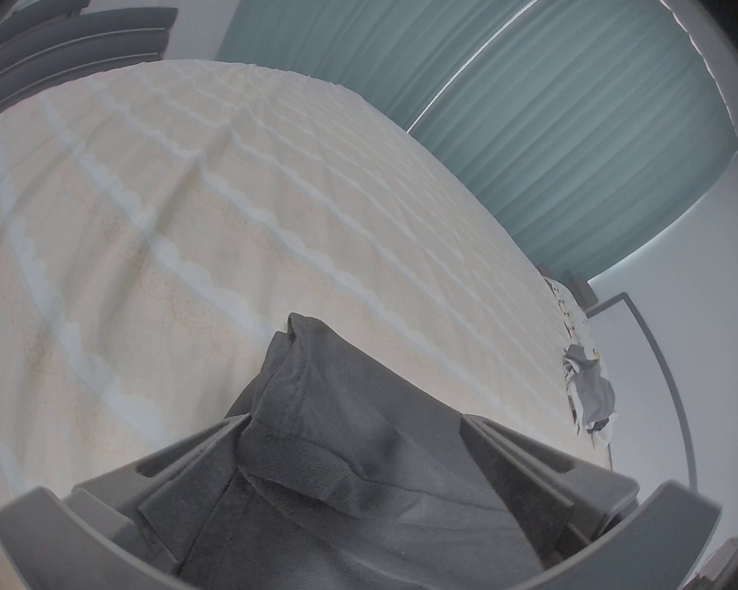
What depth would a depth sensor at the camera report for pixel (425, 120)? 116.1cm
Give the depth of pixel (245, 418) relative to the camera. 7.8cm
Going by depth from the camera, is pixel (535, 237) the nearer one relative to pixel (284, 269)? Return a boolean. False
